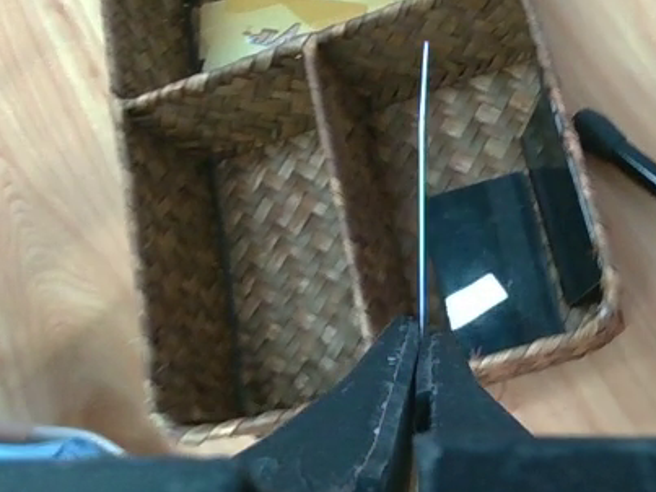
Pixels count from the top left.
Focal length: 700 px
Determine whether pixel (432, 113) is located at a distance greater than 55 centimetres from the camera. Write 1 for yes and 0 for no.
0
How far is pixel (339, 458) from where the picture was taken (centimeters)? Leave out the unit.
8.3
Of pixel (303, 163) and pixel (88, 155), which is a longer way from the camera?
pixel (88, 155)
